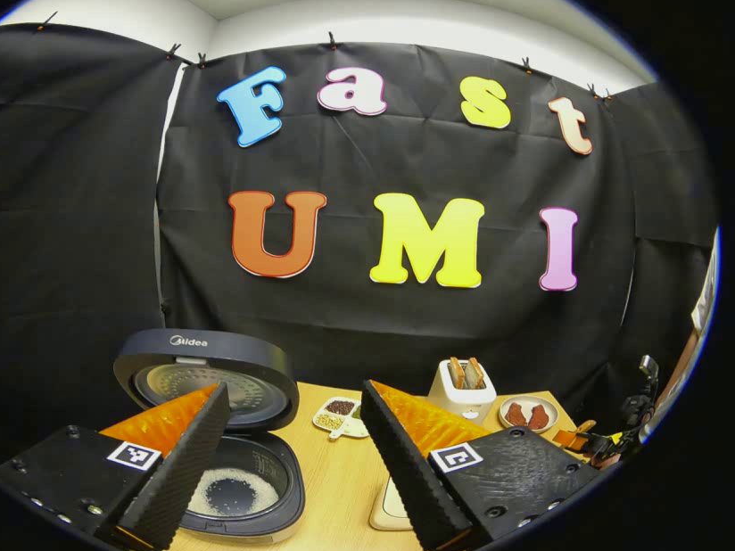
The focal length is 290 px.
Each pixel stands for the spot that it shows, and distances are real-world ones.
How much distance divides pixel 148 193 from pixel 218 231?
308mm

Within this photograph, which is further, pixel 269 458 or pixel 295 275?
pixel 295 275

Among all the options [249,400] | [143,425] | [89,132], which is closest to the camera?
[143,425]

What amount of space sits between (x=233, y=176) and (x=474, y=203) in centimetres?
76.8

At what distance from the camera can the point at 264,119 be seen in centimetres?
76.7

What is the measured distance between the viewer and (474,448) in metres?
0.073

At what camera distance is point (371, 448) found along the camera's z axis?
510 mm

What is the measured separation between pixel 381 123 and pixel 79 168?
3.130 feet

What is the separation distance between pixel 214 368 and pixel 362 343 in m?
0.636

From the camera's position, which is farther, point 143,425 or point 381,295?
point 381,295

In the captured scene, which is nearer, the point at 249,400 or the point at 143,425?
the point at 143,425

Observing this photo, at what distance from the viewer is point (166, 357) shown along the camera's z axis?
202 mm

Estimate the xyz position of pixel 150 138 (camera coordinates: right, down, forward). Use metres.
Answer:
(-0.721, -0.546, 0.656)

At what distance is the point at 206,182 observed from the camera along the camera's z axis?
2.602 ft

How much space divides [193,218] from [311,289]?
0.486m

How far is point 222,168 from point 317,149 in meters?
0.331

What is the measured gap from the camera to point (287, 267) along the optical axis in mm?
825

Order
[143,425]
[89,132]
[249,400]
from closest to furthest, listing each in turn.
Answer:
[143,425] < [249,400] < [89,132]

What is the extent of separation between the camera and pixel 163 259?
2.634 ft

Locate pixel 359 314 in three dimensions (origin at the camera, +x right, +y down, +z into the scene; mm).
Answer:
(-20, 130, 833)

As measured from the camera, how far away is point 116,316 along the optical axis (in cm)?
64.0

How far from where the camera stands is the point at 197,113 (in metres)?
0.751

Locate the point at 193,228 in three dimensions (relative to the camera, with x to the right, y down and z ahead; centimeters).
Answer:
(-57.2, -17.6, 80.2)
